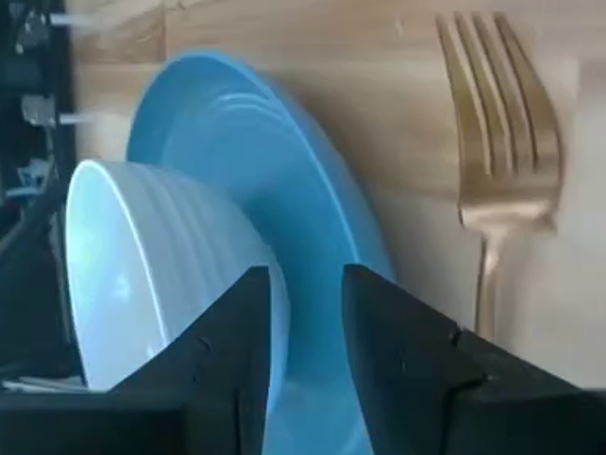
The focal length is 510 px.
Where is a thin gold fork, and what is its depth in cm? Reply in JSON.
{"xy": [509, 131], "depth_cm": 14.2}
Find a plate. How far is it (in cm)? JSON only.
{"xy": [222, 129], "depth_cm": 27.0}
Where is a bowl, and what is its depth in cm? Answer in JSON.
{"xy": [164, 245], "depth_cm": 17.3}
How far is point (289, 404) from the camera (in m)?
0.241
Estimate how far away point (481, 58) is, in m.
0.146
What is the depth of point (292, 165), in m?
0.222
